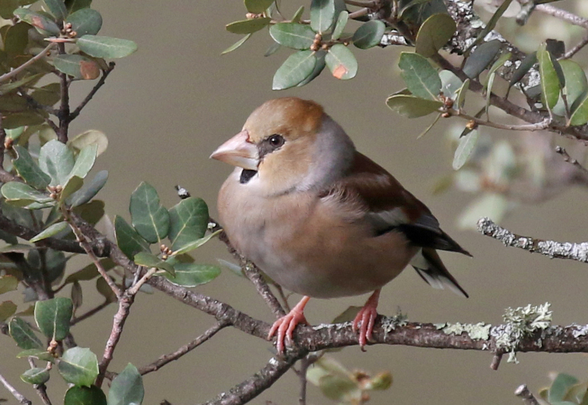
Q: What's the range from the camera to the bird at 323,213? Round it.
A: around 54 centimetres
